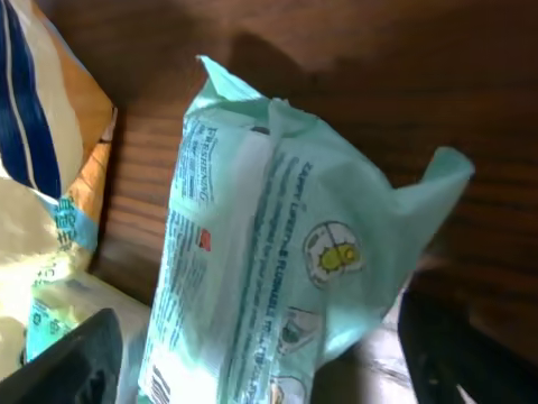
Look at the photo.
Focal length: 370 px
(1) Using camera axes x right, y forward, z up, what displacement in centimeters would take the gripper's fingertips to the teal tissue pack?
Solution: (0.9, -2.6, 2.7)
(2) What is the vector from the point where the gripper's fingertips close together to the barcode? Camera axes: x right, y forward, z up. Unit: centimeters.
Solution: (-2.9, 1.9, -2.4)
